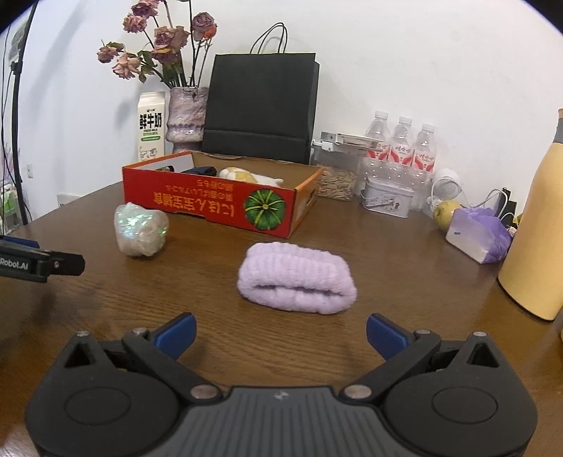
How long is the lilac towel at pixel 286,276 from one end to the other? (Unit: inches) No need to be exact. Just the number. 4
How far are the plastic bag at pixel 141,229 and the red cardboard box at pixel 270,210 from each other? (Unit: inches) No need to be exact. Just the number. 7
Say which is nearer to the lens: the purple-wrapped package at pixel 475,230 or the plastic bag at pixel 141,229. plastic bag
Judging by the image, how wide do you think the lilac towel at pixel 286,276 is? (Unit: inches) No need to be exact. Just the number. 2
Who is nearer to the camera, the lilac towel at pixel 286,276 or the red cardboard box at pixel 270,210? lilac towel
